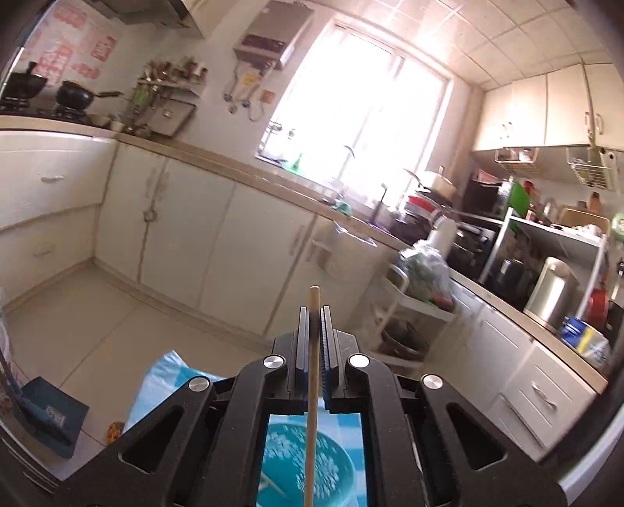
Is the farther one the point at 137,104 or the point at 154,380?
the point at 137,104

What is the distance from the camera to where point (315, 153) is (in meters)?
1.47

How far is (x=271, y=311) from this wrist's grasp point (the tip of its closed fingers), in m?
1.02

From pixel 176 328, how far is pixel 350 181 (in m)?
1.35

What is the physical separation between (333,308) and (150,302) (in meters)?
0.94

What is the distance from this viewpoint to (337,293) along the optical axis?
109.2cm

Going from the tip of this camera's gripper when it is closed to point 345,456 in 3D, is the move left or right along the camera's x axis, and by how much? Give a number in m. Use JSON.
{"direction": "right", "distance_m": 0.040}

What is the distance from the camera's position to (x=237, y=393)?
0.06 m

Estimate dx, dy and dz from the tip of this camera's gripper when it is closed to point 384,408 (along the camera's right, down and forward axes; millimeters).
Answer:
(22, 10, -74)

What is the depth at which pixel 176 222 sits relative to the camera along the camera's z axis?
3.141 ft

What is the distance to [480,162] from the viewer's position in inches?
54.32

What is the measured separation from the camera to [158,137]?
1.16m

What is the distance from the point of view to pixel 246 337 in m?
1.14

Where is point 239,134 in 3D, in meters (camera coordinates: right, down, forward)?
(-0.451, -0.758, 1.347)

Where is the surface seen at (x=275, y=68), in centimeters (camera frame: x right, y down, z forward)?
(-22.8, -121.3, 122.3)

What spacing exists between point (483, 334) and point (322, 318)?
3.167 ft

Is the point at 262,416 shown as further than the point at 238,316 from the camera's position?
No

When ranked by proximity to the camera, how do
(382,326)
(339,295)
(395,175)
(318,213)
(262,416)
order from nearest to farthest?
(262,416), (382,326), (318,213), (339,295), (395,175)

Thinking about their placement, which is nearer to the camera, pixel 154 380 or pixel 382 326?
pixel 154 380

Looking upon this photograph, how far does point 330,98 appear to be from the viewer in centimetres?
139.0

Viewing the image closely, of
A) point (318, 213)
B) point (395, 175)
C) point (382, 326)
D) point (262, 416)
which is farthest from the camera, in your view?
point (395, 175)

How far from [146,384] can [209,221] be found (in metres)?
0.78

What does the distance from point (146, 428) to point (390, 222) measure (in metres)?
1.66

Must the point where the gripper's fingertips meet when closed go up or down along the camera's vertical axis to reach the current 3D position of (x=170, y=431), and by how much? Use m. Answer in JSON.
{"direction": "down", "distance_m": 0.018}

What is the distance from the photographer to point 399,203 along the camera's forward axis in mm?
1569

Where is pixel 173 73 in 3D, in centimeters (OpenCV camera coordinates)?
(-92.0, -121.2, 106.7)

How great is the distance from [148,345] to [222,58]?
5.796 ft
